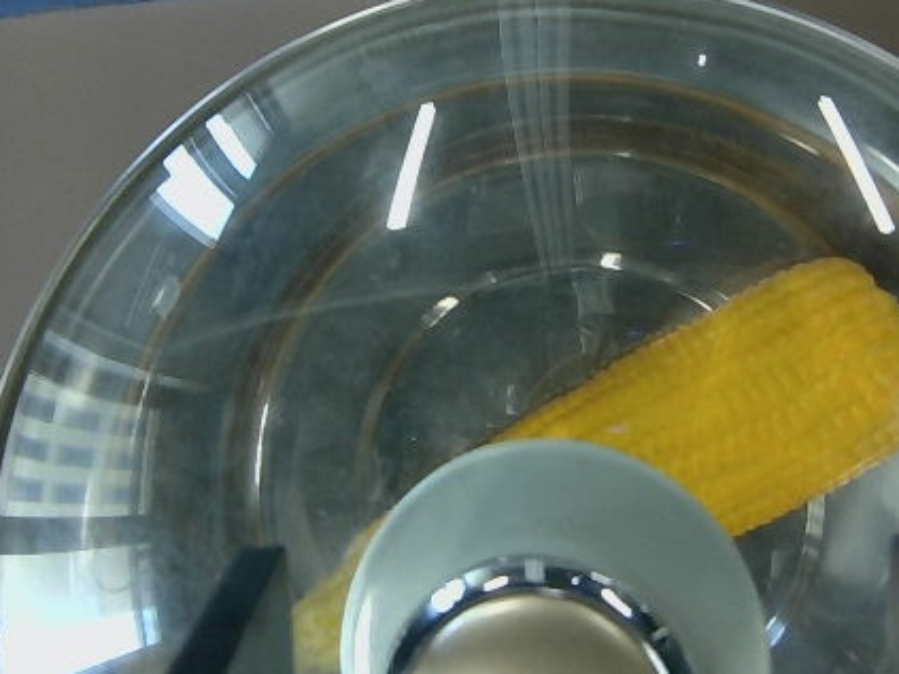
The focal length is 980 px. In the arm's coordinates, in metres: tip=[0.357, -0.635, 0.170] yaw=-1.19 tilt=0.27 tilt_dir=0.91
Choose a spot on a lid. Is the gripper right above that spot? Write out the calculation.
Lid: pixel (600, 149)
Where the gripper would land: (583, 560)
Offset right in the image ~ 0.001 m
Offset up in the image ~ 0.083 m
Image right, in the arm's axes = (cos(yaw), sin(yaw)) = (cos(-1.19), sin(-1.19)) = (0.372, -0.928)
Image up, in the arm's axes = (-sin(yaw), cos(yaw)) = (0.928, 0.372)
Move = offset right * image right + offset up * image up = 0.001 * (0.372, -0.928) + 0.083 * (0.928, 0.372) = (0.077, 0.030) m
New position = tip + move = (0.357, -0.635) + (0.077, 0.030) = (0.434, -0.605) m
Length of the move = sqrt(0.077**2 + 0.030**2) = 0.083 m
Lined up (within 0.02 m)? 0.083 >= 0.02, so no
